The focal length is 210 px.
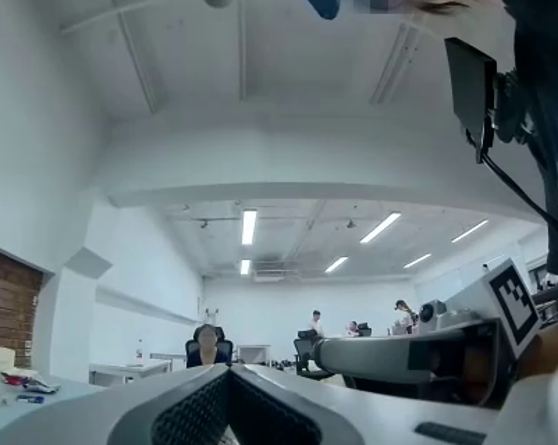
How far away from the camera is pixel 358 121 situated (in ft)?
7.045

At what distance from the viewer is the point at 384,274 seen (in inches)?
237.40

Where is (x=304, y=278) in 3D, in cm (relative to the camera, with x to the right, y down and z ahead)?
(71.8, 152.1, 569.8)

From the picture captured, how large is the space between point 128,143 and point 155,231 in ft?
5.073

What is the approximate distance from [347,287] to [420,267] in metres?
2.608

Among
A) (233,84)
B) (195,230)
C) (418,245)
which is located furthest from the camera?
(418,245)

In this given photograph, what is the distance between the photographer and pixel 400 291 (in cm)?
587.7

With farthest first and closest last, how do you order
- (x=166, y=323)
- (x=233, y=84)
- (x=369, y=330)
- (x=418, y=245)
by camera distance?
(x=418, y=245) > (x=369, y=330) > (x=166, y=323) > (x=233, y=84)

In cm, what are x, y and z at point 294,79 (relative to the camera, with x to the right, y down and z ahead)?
(21.5, -150.3, 211.1)

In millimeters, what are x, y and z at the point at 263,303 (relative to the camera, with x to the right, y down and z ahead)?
(-347, 2109, 5199)

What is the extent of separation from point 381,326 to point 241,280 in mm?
4133

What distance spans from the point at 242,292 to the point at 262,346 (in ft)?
4.963

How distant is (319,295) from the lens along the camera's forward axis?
5498 mm

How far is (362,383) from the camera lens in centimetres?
12.8

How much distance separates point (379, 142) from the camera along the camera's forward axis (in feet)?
6.703

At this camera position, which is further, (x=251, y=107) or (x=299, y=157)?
(x=251, y=107)

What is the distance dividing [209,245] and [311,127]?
345.3 centimetres

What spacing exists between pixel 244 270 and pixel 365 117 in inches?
164.79

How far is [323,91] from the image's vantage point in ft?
7.514

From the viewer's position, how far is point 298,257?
5.536m

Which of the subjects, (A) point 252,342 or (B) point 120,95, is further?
(A) point 252,342

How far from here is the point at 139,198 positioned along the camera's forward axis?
4.860 feet

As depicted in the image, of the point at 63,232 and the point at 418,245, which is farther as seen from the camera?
the point at 418,245
